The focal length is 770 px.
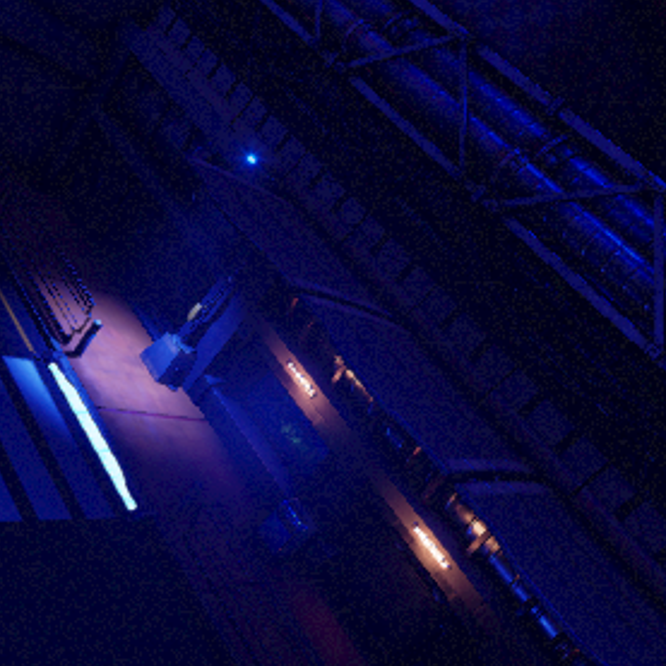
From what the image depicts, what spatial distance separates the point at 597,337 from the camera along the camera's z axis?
48.7 ft

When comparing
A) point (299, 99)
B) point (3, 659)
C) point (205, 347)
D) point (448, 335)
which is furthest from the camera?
point (299, 99)

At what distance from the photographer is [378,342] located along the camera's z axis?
13.9 m

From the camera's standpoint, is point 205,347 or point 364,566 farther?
point 205,347

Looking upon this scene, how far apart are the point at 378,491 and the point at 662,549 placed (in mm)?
5655

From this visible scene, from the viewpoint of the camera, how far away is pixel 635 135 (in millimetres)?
25776

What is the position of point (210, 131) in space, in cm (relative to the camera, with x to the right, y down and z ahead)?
(-337, -529, 2124)

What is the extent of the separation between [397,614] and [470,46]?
11.8 metres

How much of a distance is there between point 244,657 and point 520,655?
5256mm

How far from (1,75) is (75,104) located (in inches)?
99.2

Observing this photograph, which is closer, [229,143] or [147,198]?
[229,143]

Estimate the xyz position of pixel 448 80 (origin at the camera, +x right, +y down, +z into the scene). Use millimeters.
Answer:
(2336, -5148, 16998)

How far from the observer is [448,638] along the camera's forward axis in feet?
51.9

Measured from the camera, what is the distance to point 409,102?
54.0 ft

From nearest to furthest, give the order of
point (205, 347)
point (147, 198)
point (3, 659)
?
point (3, 659) → point (205, 347) → point (147, 198)

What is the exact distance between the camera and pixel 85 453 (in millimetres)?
15543

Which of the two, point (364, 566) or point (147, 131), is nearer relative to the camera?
point (364, 566)

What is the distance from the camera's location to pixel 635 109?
80.8ft

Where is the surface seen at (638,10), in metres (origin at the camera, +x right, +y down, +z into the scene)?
(8.12, -8.50, 22.52)

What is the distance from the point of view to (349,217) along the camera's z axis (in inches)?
724

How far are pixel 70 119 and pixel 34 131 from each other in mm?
1203

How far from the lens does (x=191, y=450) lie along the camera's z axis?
59.3 feet

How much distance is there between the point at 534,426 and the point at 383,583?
502cm
